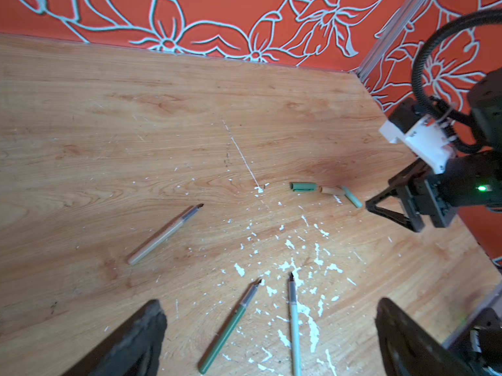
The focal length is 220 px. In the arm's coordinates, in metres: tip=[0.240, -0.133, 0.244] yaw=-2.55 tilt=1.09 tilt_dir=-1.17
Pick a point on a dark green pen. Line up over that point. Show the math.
Dark green pen: at (250, 294)
Where the gripper would land: (201, 330)
Offset right in the image ~ 0.058 m
Offset up in the image ~ 0.040 m
Image right, in the arm's axes = (cos(yaw), sin(yaw)) = (cos(-2.55), sin(-2.55)) = (-0.830, -0.558)
Image up, in the arm's axes = (-sin(yaw), cos(yaw)) = (0.558, -0.830)
Move = offset right * image right + offset up * image up = 0.058 * (-0.830, -0.558) + 0.040 * (0.558, -0.830) = (-0.026, -0.066) m
Goal = tip + move = (0.240, -0.133) + (-0.026, -0.066) = (0.214, -0.199) m
Distance to move = sqrt((-0.026)**2 + (-0.066)**2) = 0.071 m
Lined up before the move (within 0.02 m)? 0.071 >= 0.02, so no
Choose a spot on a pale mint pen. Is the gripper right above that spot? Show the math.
Pale mint pen: at (295, 347)
Where the gripper would land: (201, 330)
Offset right in the image ~ 0.128 m
Offset up in the image ~ -0.018 m
Image right, in the arm's axes = (cos(yaw), sin(yaw)) = (cos(-2.55), sin(-2.55)) = (-0.830, -0.558)
Image up, in the arm's axes = (-sin(yaw), cos(yaw)) = (0.558, -0.830)
Move = offset right * image right + offset up * image up = 0.128 * (-0.830, -0.558) + (-0.018) * (0.558, -0.830) = (-0.116, -0.056) m
Goal = tip + move = (0.240, -0.133) + (-0.116, -0.056) = (0.124, -0.189) m
Distance to move = sqrt((-0.116)**2 + (-0.056)**2) = 0.129 m
Lined up (within 0.02 m)? 0.129 >= 0.02, so no
